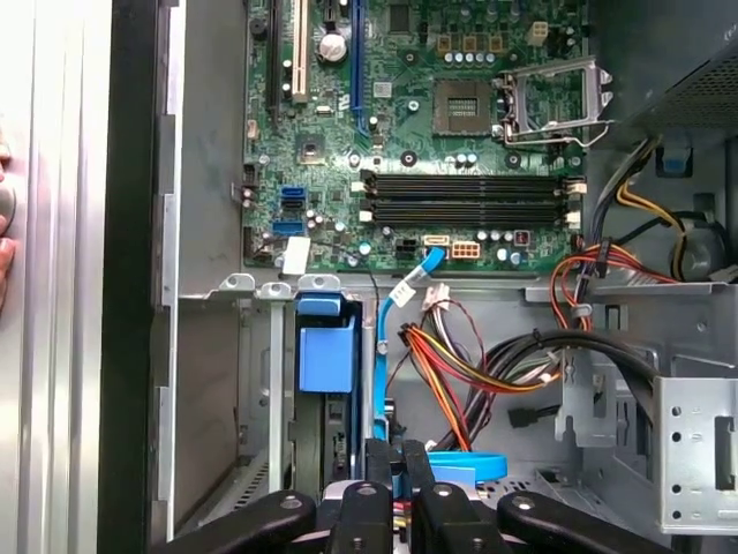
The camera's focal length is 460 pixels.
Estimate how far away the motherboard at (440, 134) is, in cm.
32.9
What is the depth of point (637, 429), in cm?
32.6
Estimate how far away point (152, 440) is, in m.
0.177
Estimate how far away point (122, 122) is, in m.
0.178
